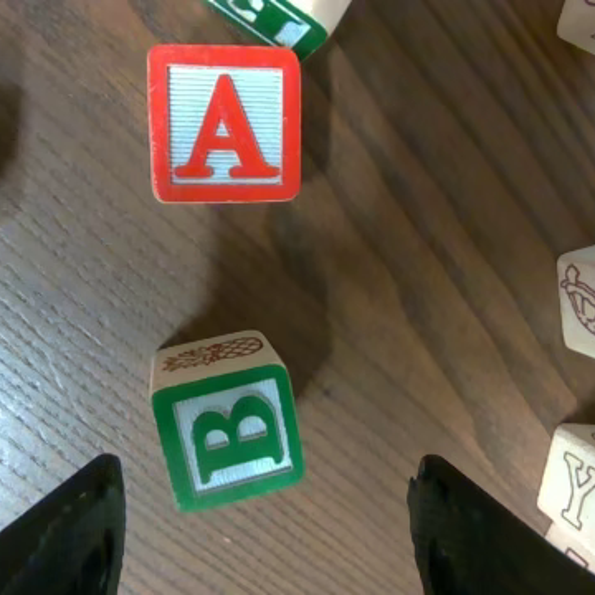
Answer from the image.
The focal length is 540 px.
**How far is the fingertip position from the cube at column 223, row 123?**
0.07 m

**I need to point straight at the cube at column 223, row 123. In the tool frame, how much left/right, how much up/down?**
left 0.01 m, up 0.06 m

